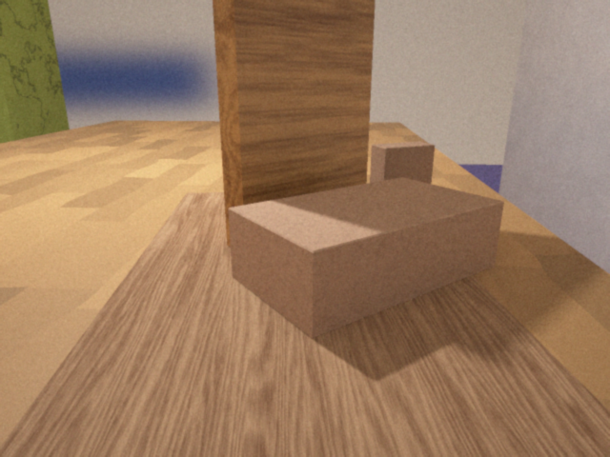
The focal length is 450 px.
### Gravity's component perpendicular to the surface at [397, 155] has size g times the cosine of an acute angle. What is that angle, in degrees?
90°.

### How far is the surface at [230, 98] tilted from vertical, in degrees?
0°.

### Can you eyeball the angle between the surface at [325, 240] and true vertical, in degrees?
90°.

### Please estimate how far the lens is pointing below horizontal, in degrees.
19°.

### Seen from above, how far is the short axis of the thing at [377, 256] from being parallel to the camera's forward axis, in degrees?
35°.

